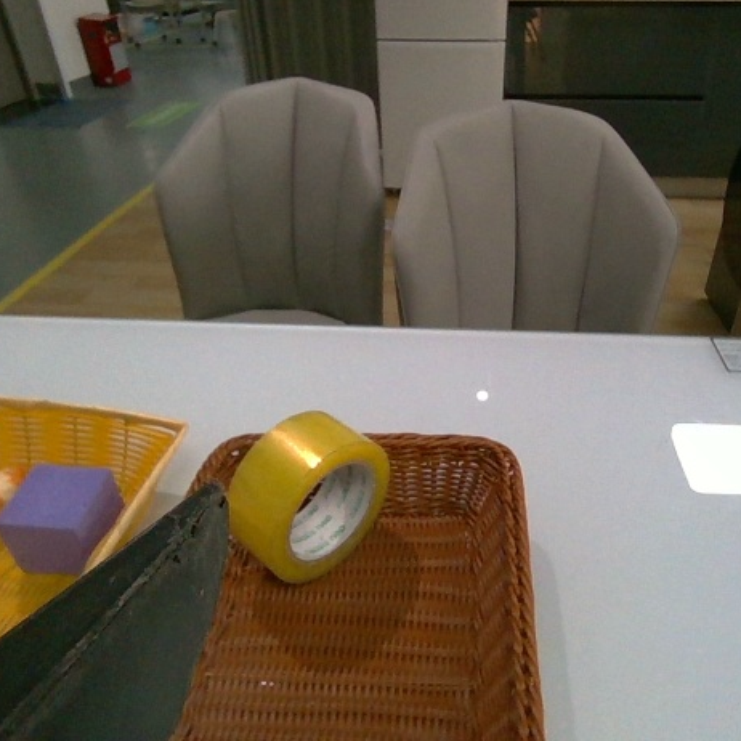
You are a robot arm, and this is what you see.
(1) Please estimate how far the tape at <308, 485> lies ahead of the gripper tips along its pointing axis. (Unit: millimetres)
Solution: About 244 mm, forward only.
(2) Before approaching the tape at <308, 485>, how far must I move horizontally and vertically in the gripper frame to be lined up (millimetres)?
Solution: Shift 94 mm to the left and 207 mm down.
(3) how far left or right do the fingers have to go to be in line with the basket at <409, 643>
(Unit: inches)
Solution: Around 1.2 in to the left.
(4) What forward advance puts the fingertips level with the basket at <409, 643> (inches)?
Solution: About 8.0 in.
